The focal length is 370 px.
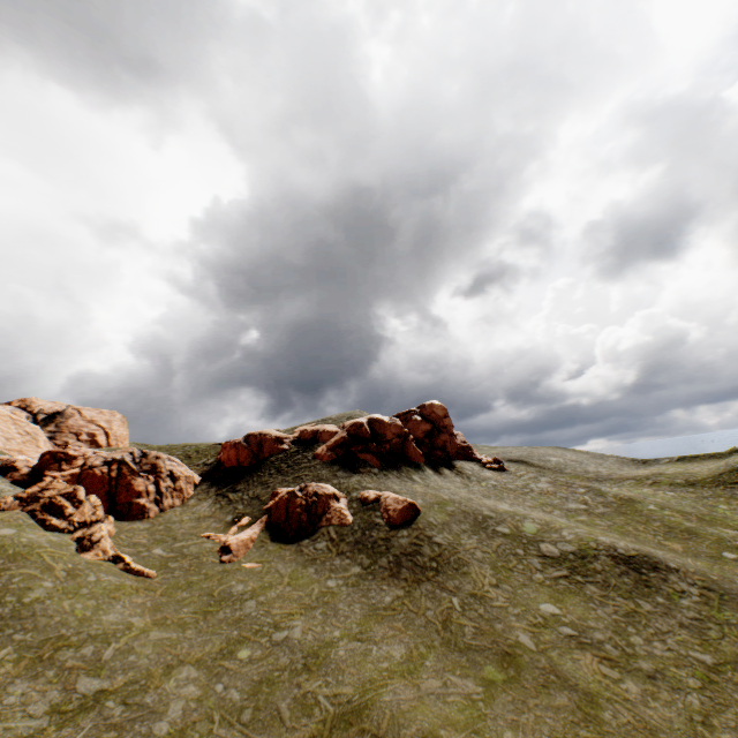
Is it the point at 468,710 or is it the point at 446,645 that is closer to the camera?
the point at 468,710

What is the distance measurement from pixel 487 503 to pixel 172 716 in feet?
87.0

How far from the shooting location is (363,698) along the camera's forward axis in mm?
14672

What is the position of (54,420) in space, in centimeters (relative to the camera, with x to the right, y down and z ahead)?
(-4899, 800, 5753)

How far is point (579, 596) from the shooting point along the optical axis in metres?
21.9

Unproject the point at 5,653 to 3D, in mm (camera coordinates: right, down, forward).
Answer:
(-14442, 11284, 14648)

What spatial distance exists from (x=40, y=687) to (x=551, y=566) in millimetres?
26624

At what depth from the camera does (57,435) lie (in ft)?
183

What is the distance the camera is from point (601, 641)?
61.5 feet

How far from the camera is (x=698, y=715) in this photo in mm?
15172

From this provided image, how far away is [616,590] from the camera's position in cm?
2253

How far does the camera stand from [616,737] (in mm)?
13781

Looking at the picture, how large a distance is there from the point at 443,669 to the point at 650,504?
32286 mm

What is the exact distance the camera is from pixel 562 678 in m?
16.3

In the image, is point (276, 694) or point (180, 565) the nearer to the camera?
point (276, 694)

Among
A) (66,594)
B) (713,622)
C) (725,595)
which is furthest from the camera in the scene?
(725,595)

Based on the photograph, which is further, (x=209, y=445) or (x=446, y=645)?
(x=209, y=445)

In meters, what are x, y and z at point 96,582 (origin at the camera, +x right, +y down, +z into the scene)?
(-14.55, 11.41, 19.69)

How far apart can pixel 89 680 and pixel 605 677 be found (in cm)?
2181

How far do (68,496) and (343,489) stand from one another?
1946 cm

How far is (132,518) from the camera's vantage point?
98.4ft

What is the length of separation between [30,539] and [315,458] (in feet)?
70.9

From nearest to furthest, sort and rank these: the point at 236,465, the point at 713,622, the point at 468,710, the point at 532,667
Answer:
the point at 468,710
the point at 532,667
the point at 713,622
the point at 236,465
